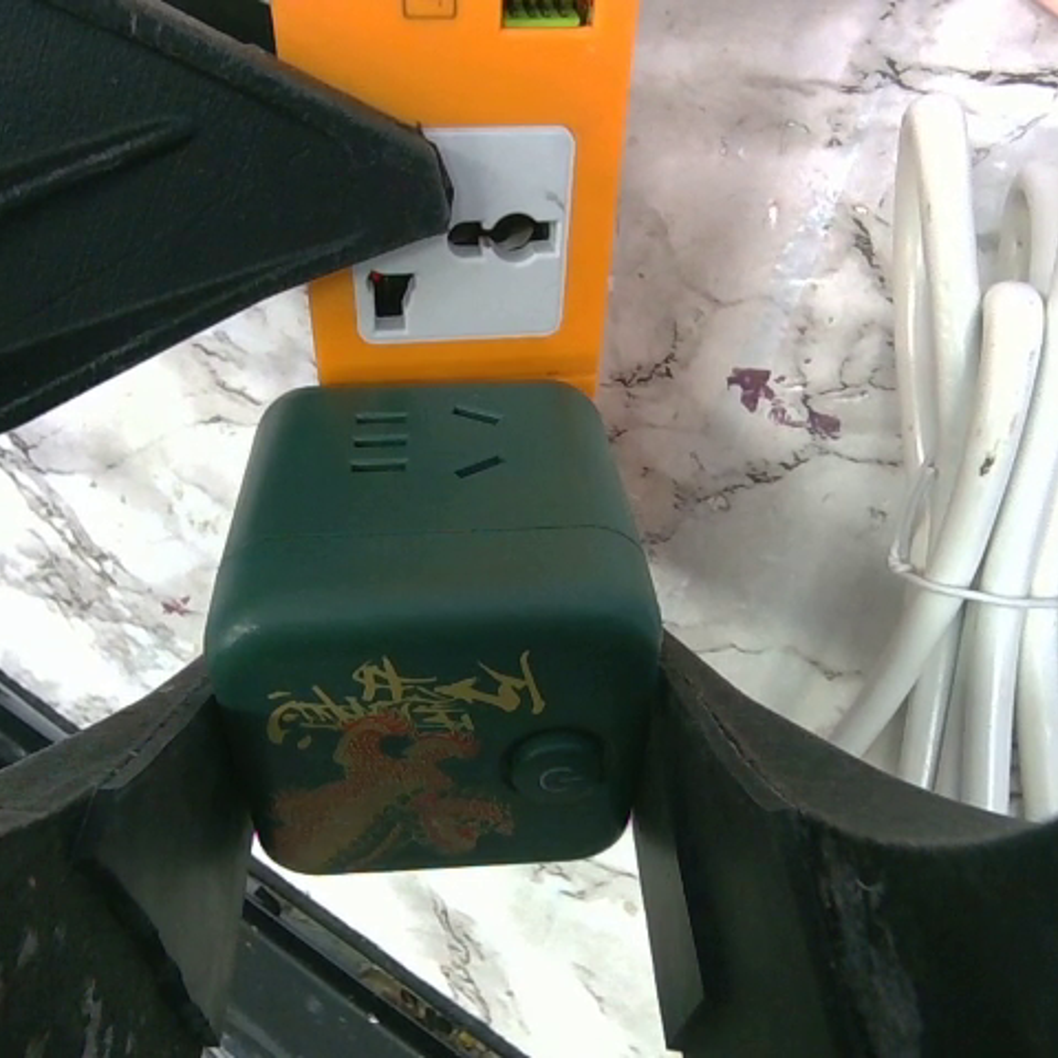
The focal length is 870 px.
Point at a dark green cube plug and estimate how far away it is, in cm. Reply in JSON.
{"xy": [433, 633], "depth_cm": 10.1}
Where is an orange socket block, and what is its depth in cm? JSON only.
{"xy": [437, 65], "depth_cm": 11.7}
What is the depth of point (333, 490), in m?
0.12
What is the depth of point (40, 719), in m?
0.35
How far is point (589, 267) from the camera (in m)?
0.14
